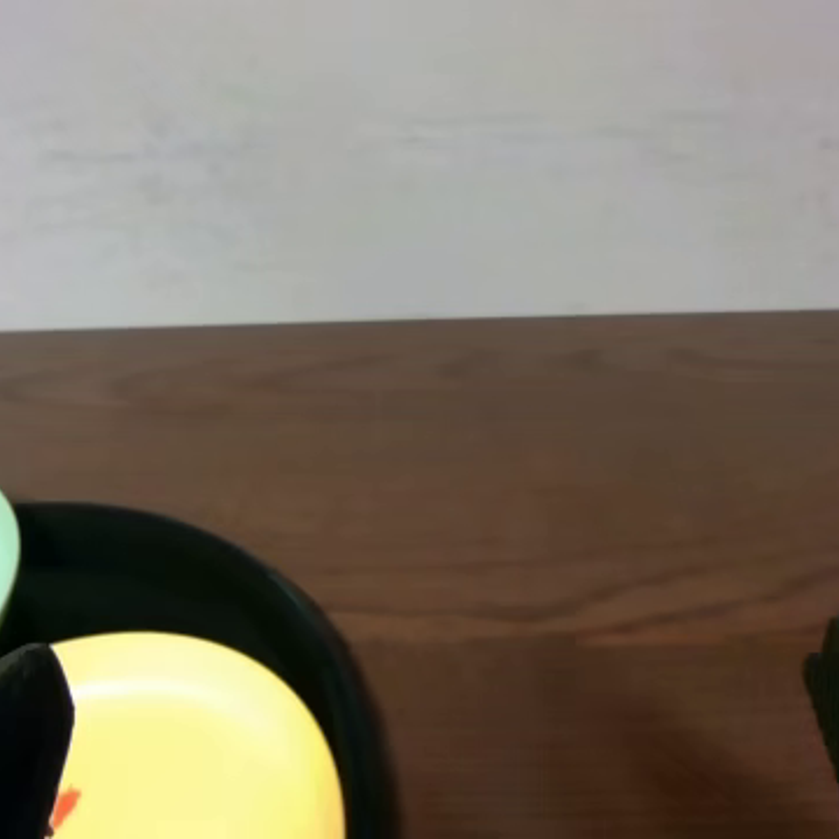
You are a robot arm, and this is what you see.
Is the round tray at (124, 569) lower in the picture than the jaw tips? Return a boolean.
False.
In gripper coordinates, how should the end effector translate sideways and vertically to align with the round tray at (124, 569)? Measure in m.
The sideways and vertical offset from the gripper's axis to the round tray at (124, 569) is 0.142 metres left and 0.144 metres down.
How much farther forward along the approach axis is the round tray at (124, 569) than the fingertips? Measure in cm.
Close to 22.3 centimetres.
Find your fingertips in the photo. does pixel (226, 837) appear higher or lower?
In the photo, pixel (226, 837) appears lower than the fingertips.
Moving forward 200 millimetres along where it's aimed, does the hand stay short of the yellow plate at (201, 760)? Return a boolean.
False
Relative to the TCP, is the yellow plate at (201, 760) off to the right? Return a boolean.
False
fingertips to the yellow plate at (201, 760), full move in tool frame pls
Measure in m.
You'd move 0.077 metres left, 0.148 metres down and 0.117 metres forward.
